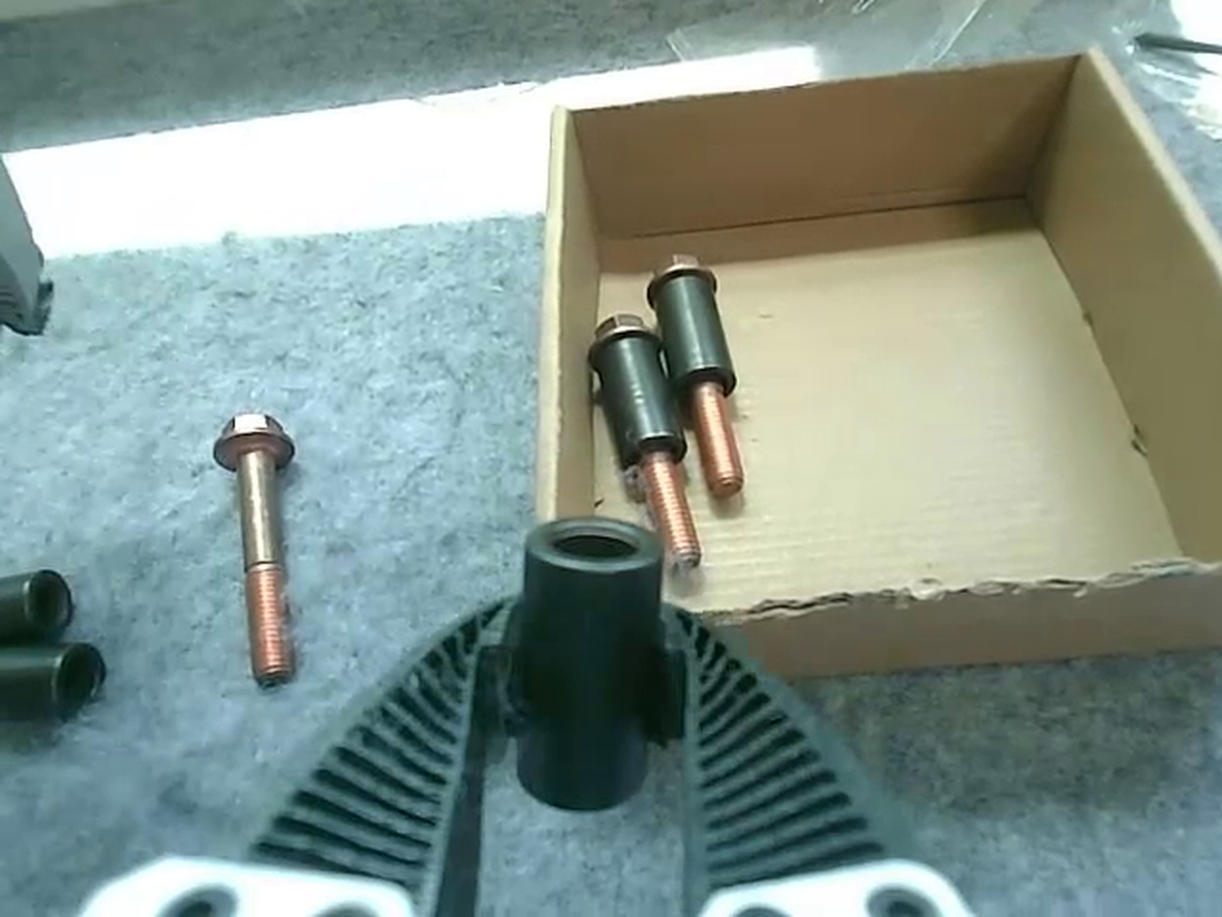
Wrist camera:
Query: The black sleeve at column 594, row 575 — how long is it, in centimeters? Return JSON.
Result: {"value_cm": 4.0}
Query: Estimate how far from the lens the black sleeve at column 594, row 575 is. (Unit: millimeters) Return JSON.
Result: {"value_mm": 108}
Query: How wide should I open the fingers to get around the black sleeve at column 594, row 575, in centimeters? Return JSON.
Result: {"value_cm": 2.2}
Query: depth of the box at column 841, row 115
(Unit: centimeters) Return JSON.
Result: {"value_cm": 24.9}
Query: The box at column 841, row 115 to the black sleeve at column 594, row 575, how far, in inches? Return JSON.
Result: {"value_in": 7.6}
